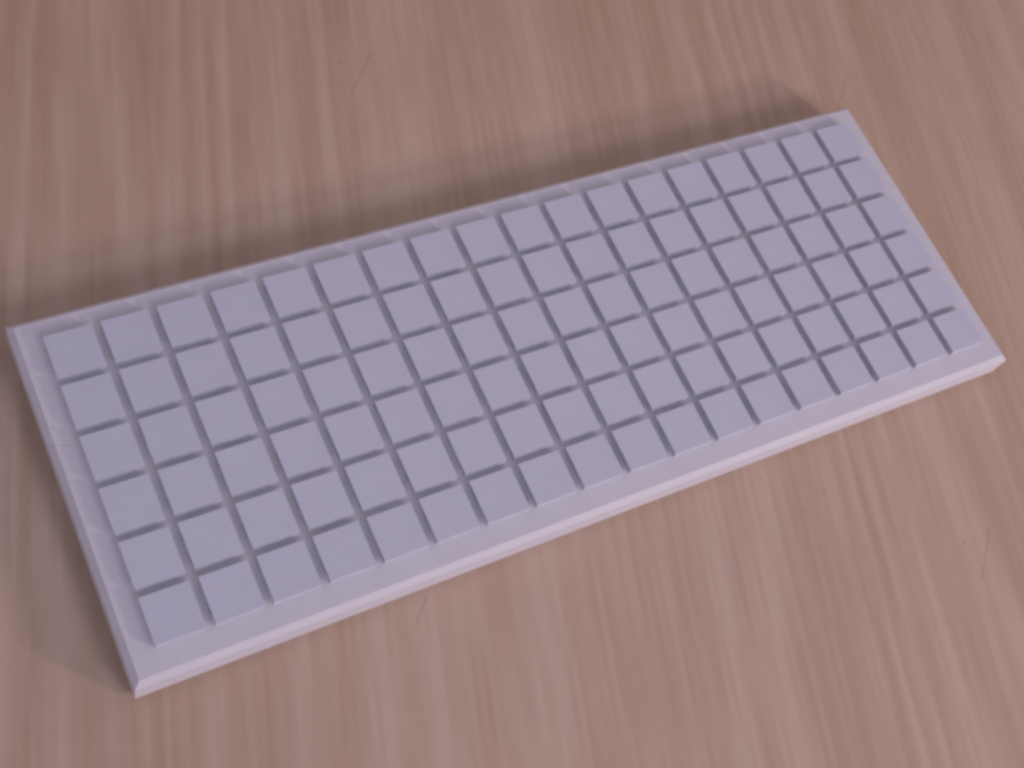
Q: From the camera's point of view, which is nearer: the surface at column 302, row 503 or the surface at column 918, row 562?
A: The surface at column 302, row 503
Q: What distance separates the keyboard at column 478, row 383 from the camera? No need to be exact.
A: About 472 millimetres
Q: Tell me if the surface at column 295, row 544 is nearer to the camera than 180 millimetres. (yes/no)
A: No
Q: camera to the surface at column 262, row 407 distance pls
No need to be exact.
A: About 447 millimetres
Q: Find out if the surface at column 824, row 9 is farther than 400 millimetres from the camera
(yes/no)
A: Yes
